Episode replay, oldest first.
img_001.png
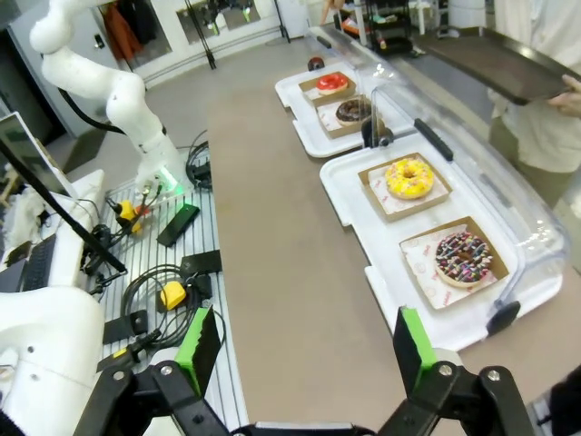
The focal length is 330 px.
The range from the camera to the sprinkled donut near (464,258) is 0.462m.
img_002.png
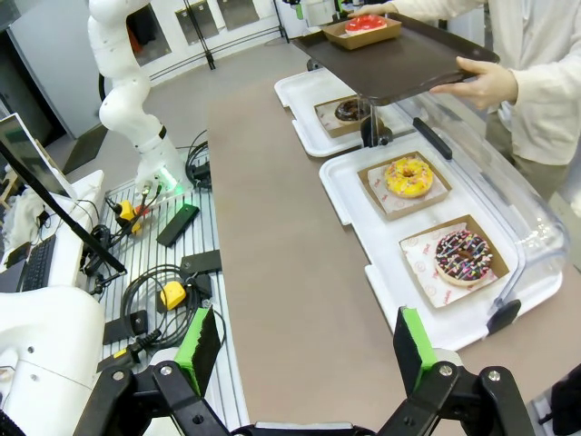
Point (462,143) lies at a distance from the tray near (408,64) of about 0.237m.
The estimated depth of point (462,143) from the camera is 0.644m.
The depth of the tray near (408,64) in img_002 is 0.516m.
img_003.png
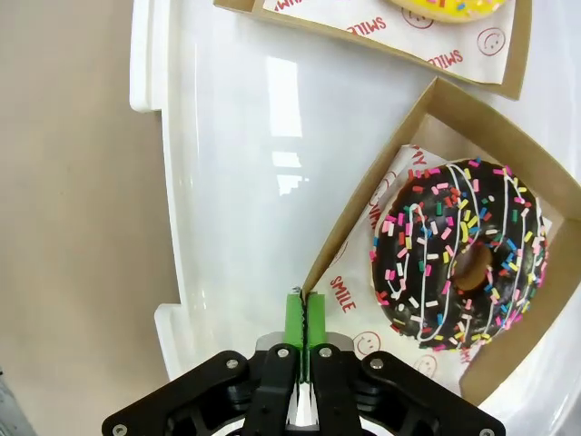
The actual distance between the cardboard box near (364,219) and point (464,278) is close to 0.058m.
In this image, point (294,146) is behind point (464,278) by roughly 0.021m.
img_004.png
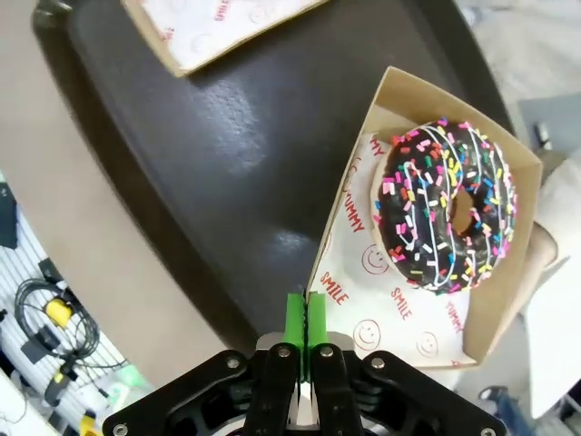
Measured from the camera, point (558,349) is 0.682m away.
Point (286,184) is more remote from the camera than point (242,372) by 0.338m.
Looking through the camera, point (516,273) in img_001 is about 0.313m away.
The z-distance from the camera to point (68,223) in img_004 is 0.436m.
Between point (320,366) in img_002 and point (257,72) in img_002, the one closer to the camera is point (320,366) in img_002.
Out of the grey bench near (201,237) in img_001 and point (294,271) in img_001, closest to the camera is point (294,271) in img_001.
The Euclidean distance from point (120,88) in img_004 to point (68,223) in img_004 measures 0.224m.
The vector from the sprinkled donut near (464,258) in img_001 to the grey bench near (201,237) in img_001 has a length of 0.674m.
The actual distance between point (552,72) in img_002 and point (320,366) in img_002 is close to 0.619m.
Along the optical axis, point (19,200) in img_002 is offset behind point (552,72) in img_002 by 0.632m.
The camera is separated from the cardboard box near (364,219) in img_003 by 0.164m.
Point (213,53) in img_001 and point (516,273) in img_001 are 4.218m apart.
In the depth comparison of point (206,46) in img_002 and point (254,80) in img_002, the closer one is point (254,80) in img_002.
